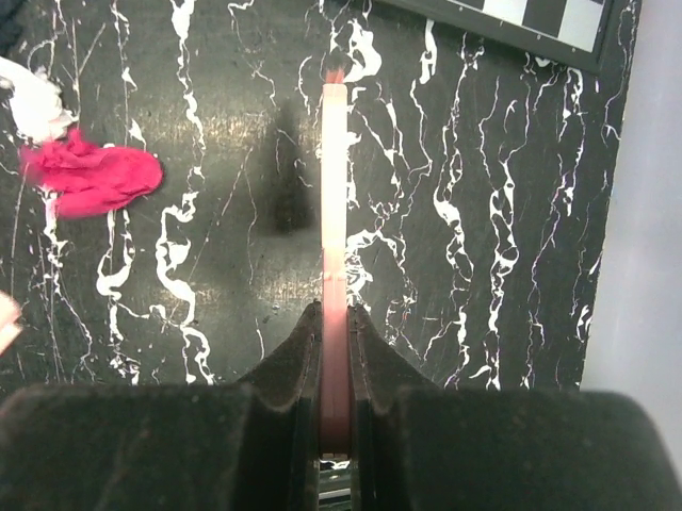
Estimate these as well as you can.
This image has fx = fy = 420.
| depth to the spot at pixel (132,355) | 30.3 centimeters |
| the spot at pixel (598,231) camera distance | 40.4 centimeters |
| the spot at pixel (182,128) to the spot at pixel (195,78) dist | 3.4 centimeters |
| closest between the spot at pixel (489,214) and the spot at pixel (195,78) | the spot at pixel (195,78) |
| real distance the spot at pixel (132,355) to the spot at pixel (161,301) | 4.5 centimeters |
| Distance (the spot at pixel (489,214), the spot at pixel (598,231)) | 12.7 centimeters |
